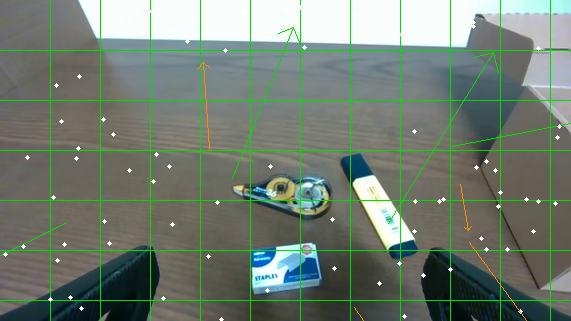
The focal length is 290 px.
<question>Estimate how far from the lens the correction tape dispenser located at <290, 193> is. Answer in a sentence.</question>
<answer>Measured from the camera, the correction tape dispenser located at <290, 193> is 281 millimetres away.</answer>
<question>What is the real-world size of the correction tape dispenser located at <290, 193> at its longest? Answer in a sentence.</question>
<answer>Lengthwise, the correction tape dispenser located at <290, 193> comes in at around 95 millimetres.</answer>
